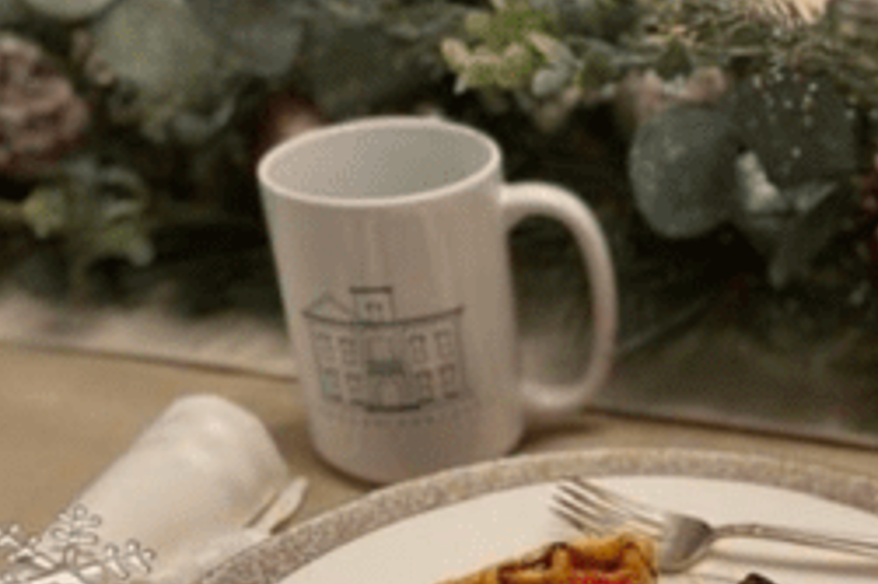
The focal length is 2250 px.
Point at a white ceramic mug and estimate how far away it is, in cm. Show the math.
Pixel: (418, 292)
Edge pixels: (355, 124), (477, 459)
Size in the image = sqrt((477 - 355)**2 + (459 - 124)**2) = 357 px
Actual size ~ 12.6 cm
Distance from the camera = focal length * actual size / size in the image = 2250 * 12.6 / 357 = 79.4 cm
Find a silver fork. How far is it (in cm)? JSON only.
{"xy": [701, 536], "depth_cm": 71.8}
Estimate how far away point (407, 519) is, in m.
0.726
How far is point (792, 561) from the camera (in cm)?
71.2
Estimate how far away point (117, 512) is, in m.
0.735
